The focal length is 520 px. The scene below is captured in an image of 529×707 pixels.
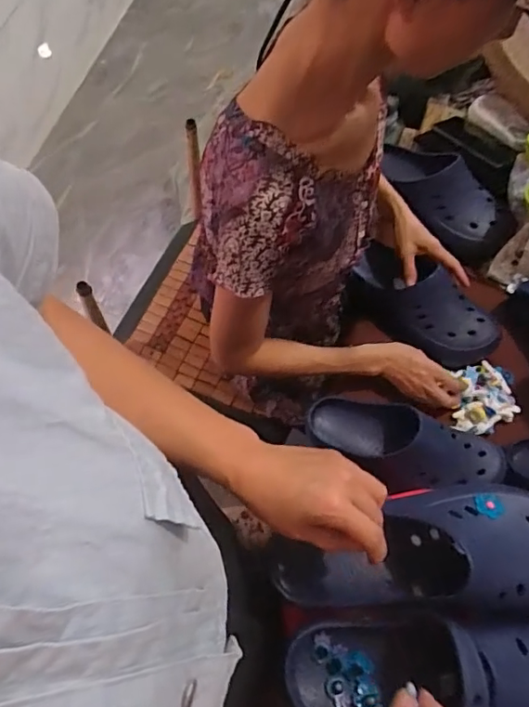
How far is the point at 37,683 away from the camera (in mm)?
170

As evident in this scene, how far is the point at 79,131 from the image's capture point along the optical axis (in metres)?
2.02

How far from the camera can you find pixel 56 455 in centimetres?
19.6

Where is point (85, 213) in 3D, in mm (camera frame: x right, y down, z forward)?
(-620, -485, 1820)

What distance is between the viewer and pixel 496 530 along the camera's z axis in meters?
0.48

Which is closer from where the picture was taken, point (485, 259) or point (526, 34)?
point (485, 259)

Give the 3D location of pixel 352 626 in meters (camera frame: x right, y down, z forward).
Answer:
(0.079, 0.246, 0.468)

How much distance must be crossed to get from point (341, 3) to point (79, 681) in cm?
53.1

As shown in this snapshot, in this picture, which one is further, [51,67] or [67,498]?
[51,67]

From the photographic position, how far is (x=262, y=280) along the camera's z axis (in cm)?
60.1

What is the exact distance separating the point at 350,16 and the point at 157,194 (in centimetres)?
144.1

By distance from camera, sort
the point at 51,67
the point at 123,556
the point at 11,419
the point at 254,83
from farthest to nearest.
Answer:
the point at 51,67 > the point at 254,83 > the point at 123,556 > the point at 11,419

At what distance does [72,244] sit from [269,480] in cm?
157.2

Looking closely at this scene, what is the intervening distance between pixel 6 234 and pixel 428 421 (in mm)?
633

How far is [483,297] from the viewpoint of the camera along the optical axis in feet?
3.11

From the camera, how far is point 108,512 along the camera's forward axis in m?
0.21

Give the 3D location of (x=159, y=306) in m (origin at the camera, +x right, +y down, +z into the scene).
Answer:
(-0.228, -0.102, 1.135)

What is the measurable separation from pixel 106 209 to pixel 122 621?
1805 millimetres

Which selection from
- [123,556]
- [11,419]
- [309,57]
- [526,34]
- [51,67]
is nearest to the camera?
[11,419]

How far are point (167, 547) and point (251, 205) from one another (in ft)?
1.23

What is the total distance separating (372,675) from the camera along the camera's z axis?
46.3cm

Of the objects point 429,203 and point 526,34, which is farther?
point 526,34

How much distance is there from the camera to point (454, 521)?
18.57 inches
